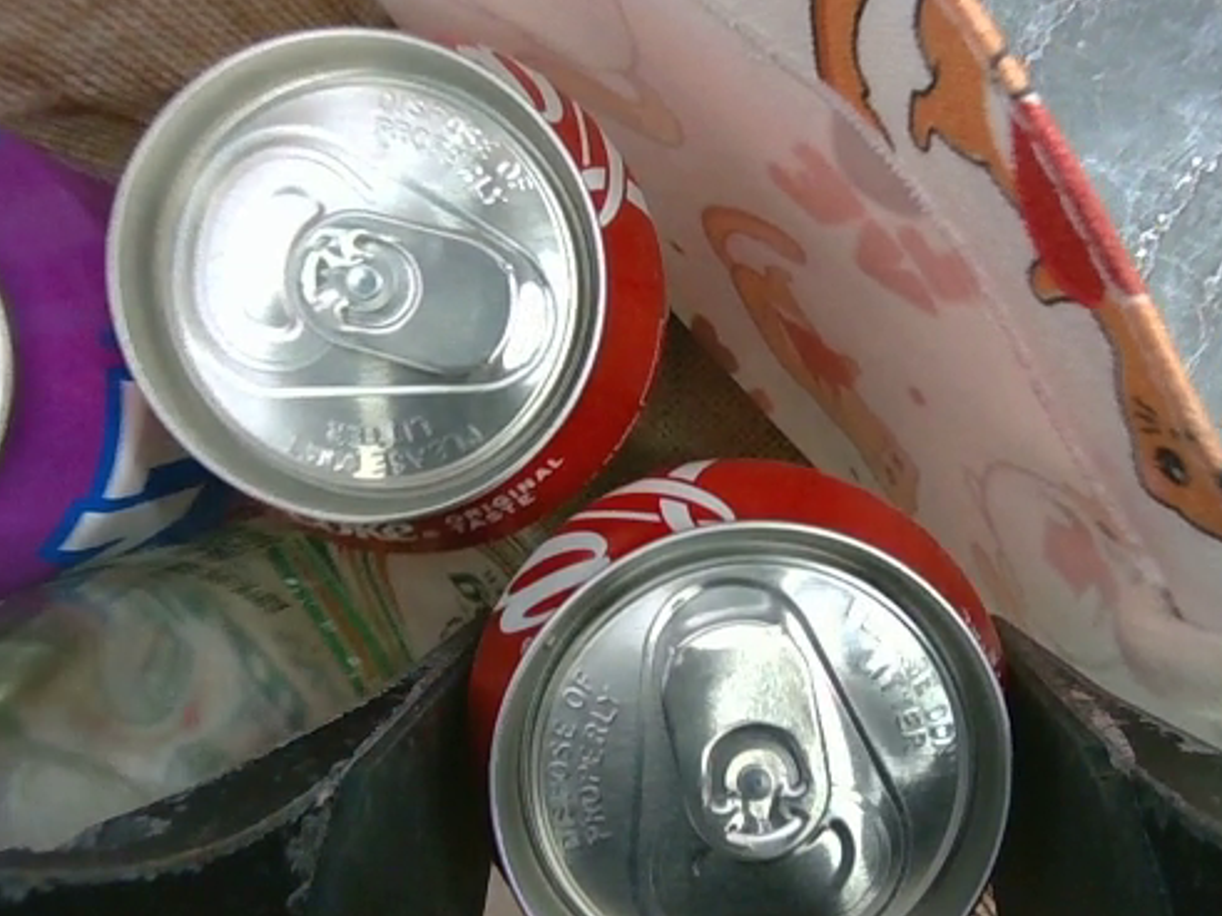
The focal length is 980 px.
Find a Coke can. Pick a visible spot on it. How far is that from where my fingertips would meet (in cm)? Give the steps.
Where the fingertips would meet: at (740, 631), depth ≈ 14.9 cm
Coke can: at (737, 708), depth ≈ 9.8 cm
Forward = object depth − fingertip depth = 9.8 − 14.9 = -5.1 cm
Right of the fingertips ≈ 0.1 cm
Down from the fingertips ≈ 0.1 cm
Distance = √(forward² + right² + down²) = √((-5.1)² + 0.1² + 0.1²) = 5.1 cm
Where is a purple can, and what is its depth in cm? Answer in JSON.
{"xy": [63, 471], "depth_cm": 11.3}
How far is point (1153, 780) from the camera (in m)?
0.083
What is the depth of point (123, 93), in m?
0.158
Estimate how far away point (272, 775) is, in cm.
8.7
